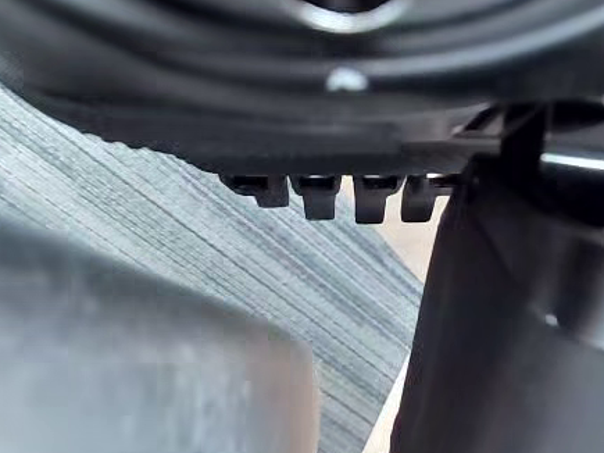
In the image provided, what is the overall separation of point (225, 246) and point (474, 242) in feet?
1.64

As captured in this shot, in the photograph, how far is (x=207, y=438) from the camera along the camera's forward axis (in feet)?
0.20

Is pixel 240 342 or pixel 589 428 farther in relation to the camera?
pixel 240 342

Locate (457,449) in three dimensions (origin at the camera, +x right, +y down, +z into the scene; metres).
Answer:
(0.020, 0.029, 0.052)

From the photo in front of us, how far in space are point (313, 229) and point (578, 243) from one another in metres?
0.55

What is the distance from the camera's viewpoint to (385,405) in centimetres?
57.8

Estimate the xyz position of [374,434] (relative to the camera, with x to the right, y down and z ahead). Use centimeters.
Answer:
(10.1, 28.8, 56.4)

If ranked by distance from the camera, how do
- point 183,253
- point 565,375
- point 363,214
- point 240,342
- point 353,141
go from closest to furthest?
point 565,375, point 353,141, point 240,342, point 363,214, point 183,253

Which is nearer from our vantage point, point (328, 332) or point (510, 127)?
point (510, 127)

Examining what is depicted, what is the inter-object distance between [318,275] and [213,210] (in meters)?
0.16

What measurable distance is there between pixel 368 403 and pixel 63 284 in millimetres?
579

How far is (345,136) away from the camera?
2.50 inches

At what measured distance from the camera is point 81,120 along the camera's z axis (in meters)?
0.07

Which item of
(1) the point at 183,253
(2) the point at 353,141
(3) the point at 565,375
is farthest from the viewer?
(1) the point at 183,253

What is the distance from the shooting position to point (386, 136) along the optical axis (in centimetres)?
6.4

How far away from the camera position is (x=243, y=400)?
0.08 meters

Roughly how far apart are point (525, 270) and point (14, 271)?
6.0cm

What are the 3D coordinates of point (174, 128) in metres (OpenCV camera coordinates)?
(-0.018, -0.014, 0.064)

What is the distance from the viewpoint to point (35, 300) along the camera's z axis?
0.171 feet

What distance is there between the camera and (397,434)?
0.07 m

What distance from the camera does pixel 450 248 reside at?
62mm

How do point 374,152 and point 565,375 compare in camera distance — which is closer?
point 565,375
